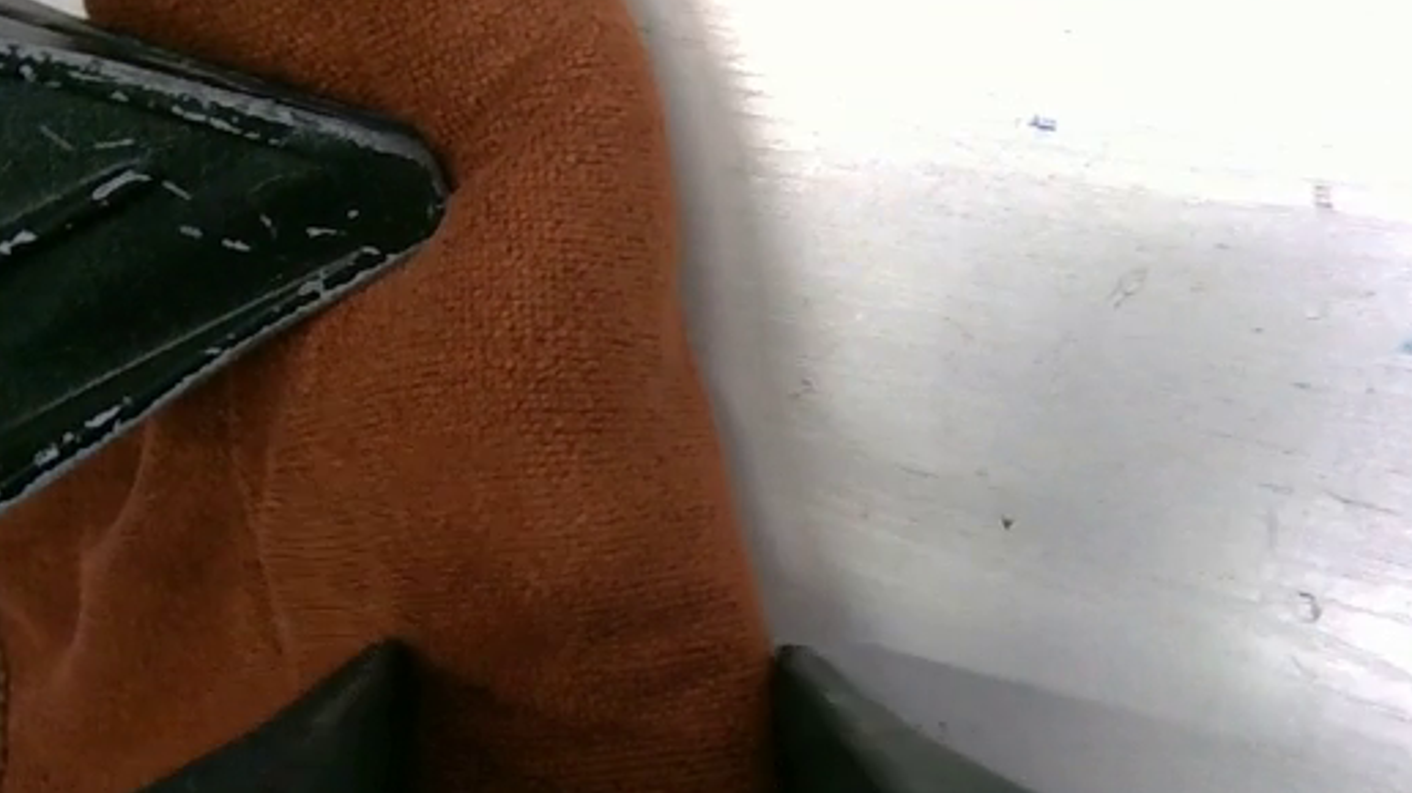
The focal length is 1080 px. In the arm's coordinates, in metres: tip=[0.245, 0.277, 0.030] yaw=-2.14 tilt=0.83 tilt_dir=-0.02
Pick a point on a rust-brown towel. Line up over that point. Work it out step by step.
Rust-brown towel: pixel (524, 417)
Spot straight below the gripper: (589, 671)
Error right in the image ≈ -0.002 m
Error up in the image ≈ 0.036 m
Image right, in the arm's axes = (cos(yaw), sin(yaw)) = (cos(-2.14), sin(-2.14)) = (-0.539, -0.842)
Image up, in the arm's axes = (-sin(yaw), cos(yaw)) = (0.842, -0.539)
Move = error right × image right + error up × image up = -0.002 × (-0.539, -0.842) + 0.036 × (0.842, -0.539) = (0.031, -0.018) m
Target = tip + move = (0.245, 0.277) + (0.031, -0.018) = (0.276, 0.259) m
Distance to move = √(0.031² + (-0.018)²) = 0.036 m
Lined up before moving (within 0.02 m)? 0.036 ≥ 0.02, so no
